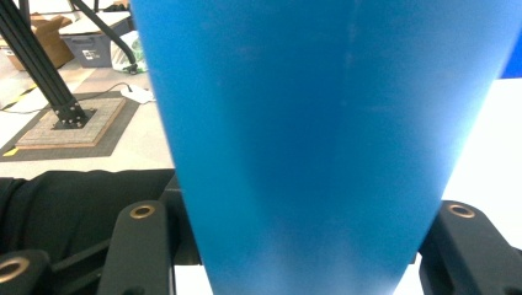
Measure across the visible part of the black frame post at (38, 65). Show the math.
Physical size ~ 11.9 cm
Opposite edges: (28, 72), (48, 59)
Size in the image = sqrt((48 - 28)**2 + (72 - 59)**2) = 24 px
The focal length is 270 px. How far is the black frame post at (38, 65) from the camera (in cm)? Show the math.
Distance = focal length * physical size / size in the image = 270 * 11.9 / 24 = 133.9 cm
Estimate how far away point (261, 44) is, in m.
0.037
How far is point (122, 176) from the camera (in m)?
0.365
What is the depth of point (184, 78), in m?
0.041
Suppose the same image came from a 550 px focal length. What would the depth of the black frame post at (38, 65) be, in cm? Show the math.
Distance = focal length * physical size / size in the image = 550 * 11.9 / 24 = 272.7 cm
